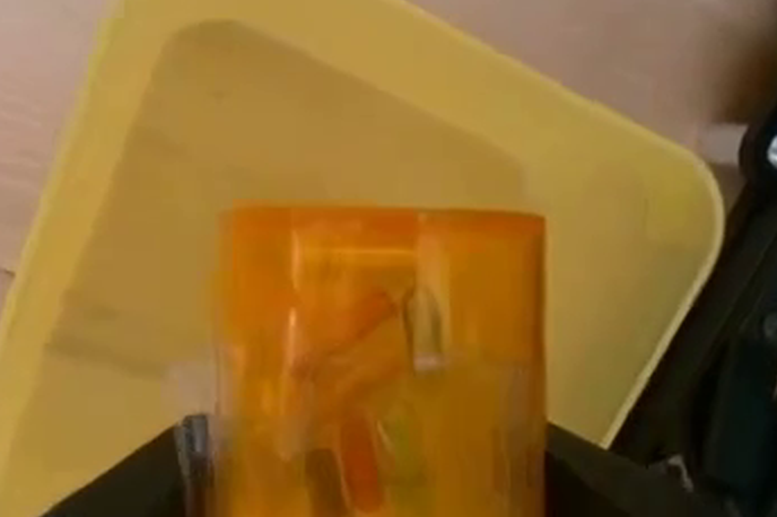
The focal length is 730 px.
How far would the fingers have to move in a straight line to touch the translucent orange bottle at pixel 378,430?
1 inch

